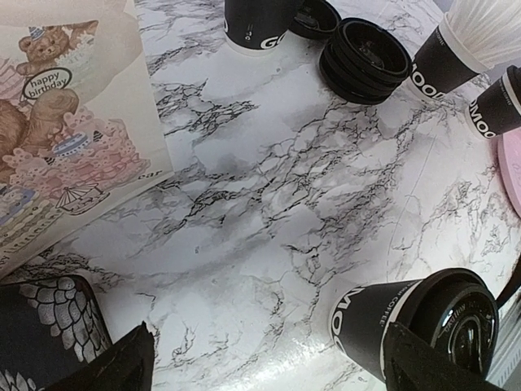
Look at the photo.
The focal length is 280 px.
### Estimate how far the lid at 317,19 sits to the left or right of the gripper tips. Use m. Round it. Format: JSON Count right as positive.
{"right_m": 0.07}

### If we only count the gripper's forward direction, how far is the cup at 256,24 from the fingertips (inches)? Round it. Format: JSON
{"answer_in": 8}

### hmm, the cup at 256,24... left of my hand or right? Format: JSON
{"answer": "left"}

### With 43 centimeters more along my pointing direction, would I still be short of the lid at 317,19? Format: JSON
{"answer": false}

